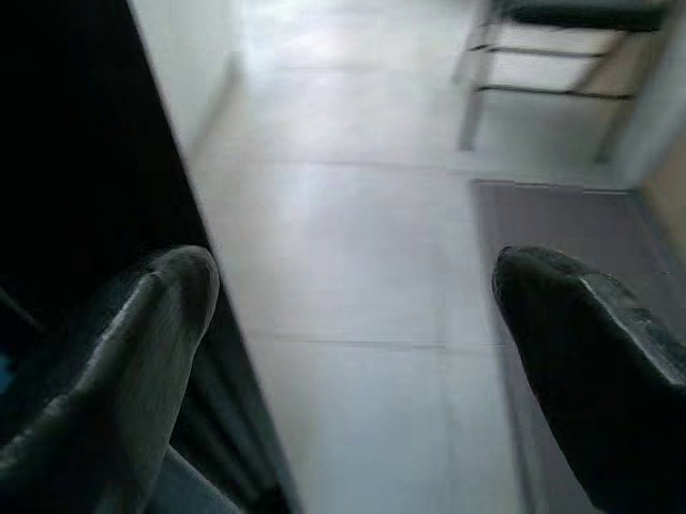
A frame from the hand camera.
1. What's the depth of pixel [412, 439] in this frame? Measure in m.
Approximately 0.782 metres.
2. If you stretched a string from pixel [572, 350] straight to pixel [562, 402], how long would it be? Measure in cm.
1.0 centimetres or so.
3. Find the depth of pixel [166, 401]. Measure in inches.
Maybe 3.0 inches.
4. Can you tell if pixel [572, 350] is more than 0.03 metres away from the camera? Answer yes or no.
yes
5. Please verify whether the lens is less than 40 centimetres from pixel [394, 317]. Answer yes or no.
no
